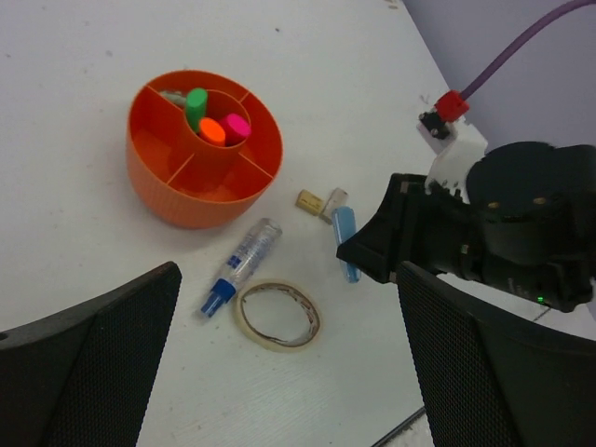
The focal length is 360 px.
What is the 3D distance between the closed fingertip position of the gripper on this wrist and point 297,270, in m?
0.298

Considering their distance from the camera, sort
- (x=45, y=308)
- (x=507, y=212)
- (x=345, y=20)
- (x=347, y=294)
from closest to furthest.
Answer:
(x=507, y=212) → (x=45, y=308) → (x=347, y=294) → (x=345, y=20)

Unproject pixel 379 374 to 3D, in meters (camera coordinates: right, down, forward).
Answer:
(0.093, 0.183, 0.444)

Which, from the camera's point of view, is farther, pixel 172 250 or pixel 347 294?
pixel 347 294

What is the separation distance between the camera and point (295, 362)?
0.403 m

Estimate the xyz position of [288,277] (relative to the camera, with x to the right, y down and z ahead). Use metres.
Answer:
(-0.019, 0.061, 0.435)

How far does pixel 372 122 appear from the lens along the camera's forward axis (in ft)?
1.983

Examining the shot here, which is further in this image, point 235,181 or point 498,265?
point 235,181

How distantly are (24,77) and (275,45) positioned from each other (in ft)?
1.106

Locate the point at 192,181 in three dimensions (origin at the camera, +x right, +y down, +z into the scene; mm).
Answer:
(-112, -45, 364)

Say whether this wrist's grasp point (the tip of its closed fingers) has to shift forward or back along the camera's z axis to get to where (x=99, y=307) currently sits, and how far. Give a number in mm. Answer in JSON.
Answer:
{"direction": "back", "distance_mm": 51}

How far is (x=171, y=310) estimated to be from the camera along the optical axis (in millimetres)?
144

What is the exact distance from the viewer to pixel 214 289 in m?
0.370

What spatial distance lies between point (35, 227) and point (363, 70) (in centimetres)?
54.8

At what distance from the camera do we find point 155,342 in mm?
126

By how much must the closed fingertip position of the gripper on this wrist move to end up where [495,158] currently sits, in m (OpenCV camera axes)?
(0.123, -0.065, 0.067)

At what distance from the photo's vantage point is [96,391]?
0.295 ft

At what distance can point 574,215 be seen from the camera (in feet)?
0.607

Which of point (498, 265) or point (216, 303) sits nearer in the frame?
point (498, 265)

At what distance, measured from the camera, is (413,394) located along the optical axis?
0.456m

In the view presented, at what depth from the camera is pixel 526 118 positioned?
68.4 centimetres

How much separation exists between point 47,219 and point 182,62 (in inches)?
10.32

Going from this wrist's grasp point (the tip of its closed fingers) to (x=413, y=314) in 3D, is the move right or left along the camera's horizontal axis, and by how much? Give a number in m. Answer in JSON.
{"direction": "right", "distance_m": 0.047}

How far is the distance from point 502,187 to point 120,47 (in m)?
0.461

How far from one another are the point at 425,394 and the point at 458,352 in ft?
0.110

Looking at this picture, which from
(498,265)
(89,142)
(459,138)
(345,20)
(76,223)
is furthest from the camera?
(345,20)

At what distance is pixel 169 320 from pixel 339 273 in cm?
34.4
